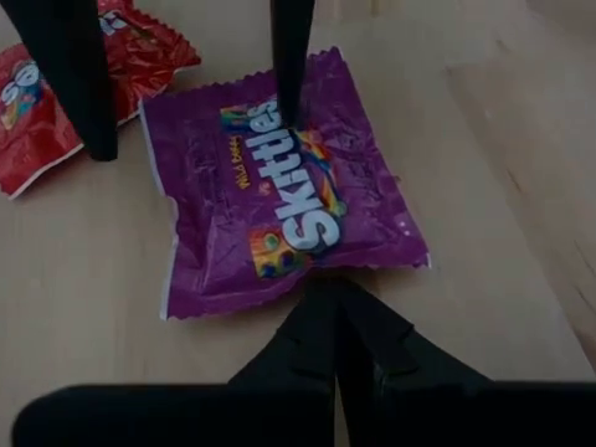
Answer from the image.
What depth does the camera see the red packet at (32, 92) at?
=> about 5.4 in
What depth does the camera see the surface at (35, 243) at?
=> about 4.8 in
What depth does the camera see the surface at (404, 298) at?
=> about 4.4 in
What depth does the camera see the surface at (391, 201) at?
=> about 4.6 in
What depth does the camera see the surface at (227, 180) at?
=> about 4.7 in
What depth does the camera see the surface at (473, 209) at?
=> about 4.8 in
